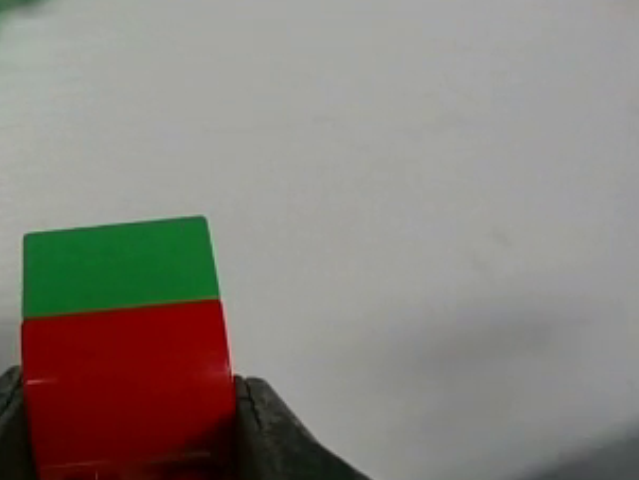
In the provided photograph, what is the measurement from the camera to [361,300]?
322mm

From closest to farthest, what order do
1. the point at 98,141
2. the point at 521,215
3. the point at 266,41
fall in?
the point at 98,141 < the point at 266,41 < the point at 521,215

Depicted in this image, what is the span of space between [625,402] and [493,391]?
86 millimetres

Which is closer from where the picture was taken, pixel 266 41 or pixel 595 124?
pixel 266 41

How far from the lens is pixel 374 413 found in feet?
1.08

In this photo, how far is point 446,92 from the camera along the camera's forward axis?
34.2 cm

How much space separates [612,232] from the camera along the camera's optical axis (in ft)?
1.32

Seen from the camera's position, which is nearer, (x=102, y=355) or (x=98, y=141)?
(x=102, y=355)

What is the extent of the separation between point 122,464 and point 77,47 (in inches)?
6.53

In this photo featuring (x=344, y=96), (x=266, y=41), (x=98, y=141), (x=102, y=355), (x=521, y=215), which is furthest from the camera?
(x=521, y=215)

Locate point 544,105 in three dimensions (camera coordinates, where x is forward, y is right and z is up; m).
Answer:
(0.372, 0.091, 0.055)

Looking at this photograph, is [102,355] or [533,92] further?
[533,92]

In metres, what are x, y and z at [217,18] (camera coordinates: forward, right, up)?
(0.282, -0.034, 0.074)

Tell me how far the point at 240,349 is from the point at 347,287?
0.05 metres

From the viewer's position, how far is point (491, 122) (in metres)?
0.36

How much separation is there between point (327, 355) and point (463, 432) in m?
0.08

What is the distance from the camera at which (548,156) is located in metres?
0.38

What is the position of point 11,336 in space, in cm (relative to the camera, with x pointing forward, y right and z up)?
(24.5, -9.4, -3.0)

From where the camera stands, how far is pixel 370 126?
321 millimetres

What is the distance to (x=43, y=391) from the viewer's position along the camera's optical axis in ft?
0.39

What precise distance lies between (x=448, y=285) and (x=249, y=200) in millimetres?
98

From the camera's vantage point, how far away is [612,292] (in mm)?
404

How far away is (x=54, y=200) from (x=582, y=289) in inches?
9.59
